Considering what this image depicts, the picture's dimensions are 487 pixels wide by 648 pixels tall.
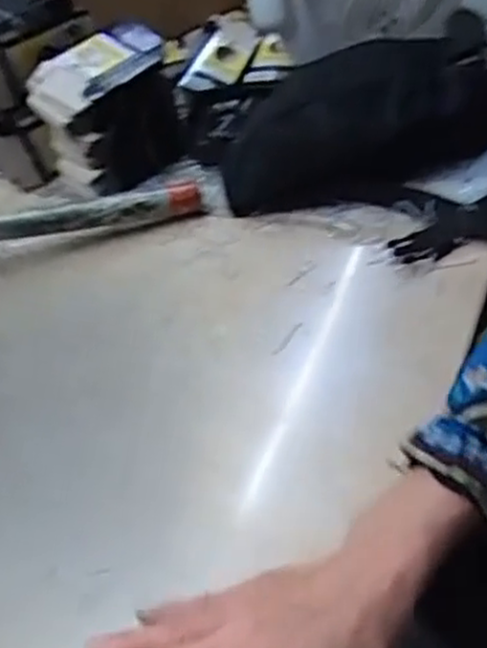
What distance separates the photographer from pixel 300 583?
38.5 centimetres

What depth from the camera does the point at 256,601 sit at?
387mm

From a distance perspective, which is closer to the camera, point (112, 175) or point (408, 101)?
point (408, 101)

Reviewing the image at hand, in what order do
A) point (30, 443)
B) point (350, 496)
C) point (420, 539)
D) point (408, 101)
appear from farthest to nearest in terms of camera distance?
point (408, 101) → point (30, 443) → point (350, 496) → point (420, 539)

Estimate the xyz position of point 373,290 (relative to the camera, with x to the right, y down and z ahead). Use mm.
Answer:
(99, -26, 572)

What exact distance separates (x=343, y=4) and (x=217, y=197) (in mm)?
245

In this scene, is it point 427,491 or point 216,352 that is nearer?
point 427,491

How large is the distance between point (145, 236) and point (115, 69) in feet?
0.489

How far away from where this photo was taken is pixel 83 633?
0.427 m

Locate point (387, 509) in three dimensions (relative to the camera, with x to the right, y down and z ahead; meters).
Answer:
(0.075, 0.097, 0.388)

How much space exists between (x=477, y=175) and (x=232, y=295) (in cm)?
22.5

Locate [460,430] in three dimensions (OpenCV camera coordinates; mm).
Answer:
(110, 54, 376)

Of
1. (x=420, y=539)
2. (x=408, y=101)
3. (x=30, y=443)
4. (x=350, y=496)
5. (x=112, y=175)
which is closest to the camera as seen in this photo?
(x=420, y=539)

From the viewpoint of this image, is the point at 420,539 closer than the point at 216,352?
Yes

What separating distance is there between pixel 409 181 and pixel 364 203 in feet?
0.138

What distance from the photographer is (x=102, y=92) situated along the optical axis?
66.4 cm

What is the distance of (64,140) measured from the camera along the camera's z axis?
688 mm

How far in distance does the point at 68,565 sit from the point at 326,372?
20.8 cm

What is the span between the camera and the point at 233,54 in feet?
2.686

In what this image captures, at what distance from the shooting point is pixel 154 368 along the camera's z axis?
0.548m

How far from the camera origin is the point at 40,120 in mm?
708

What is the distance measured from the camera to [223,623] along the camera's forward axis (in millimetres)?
383

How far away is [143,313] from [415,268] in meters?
0.214
